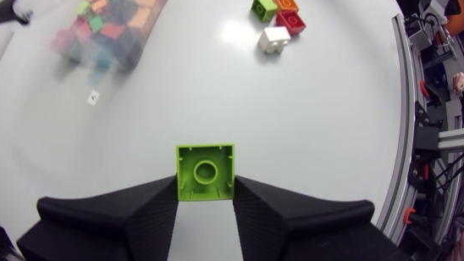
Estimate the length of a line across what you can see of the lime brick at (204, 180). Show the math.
Physical size ≈ 3.1 cm
Endpoints: (204, 145), (205, 200)
Size in the image = √((205 − 204)² + (200 − 145)²) = 55 px
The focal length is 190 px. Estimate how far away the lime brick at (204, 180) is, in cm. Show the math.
Depth = focal length × physical size / size in the image = 190 × 3.1 / 55 = 10.7 cm
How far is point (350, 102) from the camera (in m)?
0.229
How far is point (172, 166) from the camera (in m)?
0.216
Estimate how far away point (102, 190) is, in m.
0.210
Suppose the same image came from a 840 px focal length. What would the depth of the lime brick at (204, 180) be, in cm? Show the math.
Depth = focal length × physical size / size in the image = 840 × 3.1 / 55 = 47.3 cm
